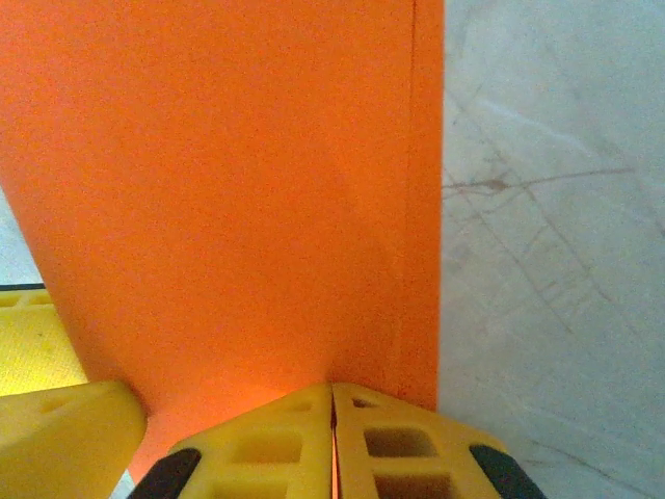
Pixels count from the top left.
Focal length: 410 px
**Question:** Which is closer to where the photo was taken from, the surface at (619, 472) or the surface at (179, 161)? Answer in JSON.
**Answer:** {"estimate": "surface at (619, 472)"}

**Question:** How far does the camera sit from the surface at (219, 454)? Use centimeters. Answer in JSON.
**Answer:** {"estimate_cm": 6.2}

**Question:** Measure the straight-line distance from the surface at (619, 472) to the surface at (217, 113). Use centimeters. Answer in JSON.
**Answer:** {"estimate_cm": 8.7}

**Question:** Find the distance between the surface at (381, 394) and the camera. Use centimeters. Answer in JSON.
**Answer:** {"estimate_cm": 8.1}

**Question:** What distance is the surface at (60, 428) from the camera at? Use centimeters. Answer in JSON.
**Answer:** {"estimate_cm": 7.7}

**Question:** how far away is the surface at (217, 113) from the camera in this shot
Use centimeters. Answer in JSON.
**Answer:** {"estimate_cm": 7.3}

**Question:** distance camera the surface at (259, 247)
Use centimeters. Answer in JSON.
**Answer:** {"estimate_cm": 8.1}

